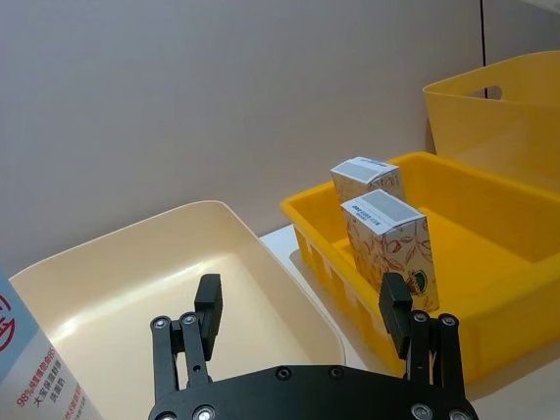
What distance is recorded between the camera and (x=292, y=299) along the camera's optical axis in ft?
0.93

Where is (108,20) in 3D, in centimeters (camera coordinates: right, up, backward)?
(-16.9, 18.8, -38.4)

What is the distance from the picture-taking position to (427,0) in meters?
0.50

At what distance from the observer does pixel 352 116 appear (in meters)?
0.51

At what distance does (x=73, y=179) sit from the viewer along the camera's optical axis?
0.42 meters

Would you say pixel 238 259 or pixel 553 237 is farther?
pixel 238 259

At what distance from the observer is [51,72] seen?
1.253 ft

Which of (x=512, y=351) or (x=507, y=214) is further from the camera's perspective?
(x=507, y=214)

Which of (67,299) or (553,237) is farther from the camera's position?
(67,299)

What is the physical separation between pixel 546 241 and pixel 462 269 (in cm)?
7.0

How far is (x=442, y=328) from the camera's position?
0.492ft

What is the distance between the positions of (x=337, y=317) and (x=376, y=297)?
104 mm

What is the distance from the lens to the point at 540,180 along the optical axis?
37.5cm

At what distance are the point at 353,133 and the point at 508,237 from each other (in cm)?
24.6

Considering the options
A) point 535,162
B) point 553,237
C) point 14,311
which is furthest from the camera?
point 535,162

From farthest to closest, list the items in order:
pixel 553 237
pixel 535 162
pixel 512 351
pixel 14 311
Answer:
1. pixel 535 162
2. pixel 553 237
3. pixel 512 351
4. pixel 14 311

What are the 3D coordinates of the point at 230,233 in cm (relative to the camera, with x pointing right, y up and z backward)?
(-5.6, -2.6, -44.5)

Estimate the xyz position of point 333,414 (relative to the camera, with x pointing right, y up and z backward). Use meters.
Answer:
(0.016, -0.060, -0.111)

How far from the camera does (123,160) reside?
0.43 metres

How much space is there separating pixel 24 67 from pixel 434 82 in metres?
0.48

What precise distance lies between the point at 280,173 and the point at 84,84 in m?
0.24

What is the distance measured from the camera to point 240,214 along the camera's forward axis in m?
0.50

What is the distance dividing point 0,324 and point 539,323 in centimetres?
31.4
